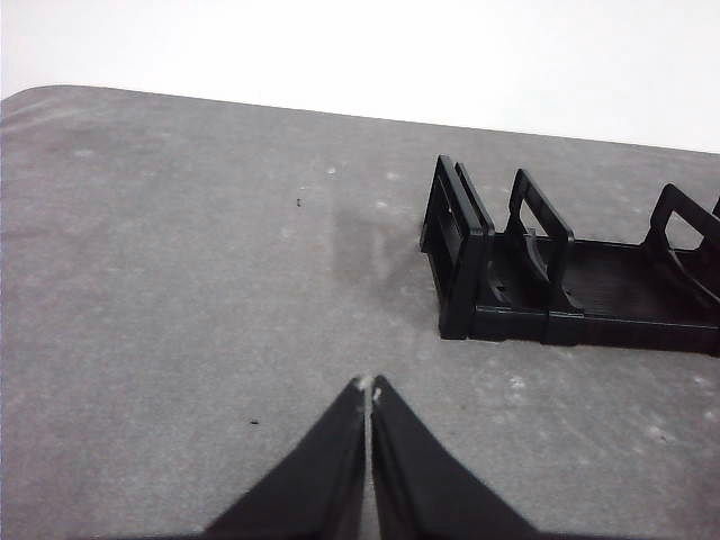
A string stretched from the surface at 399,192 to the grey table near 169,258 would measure 24 centimetres.
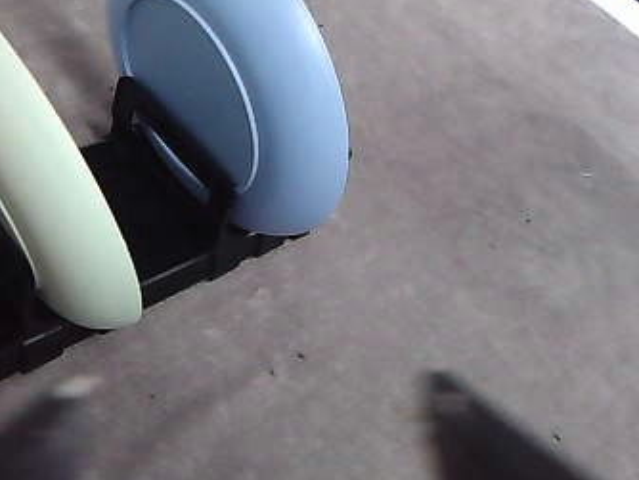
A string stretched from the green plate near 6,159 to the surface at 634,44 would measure 80 centimetres.
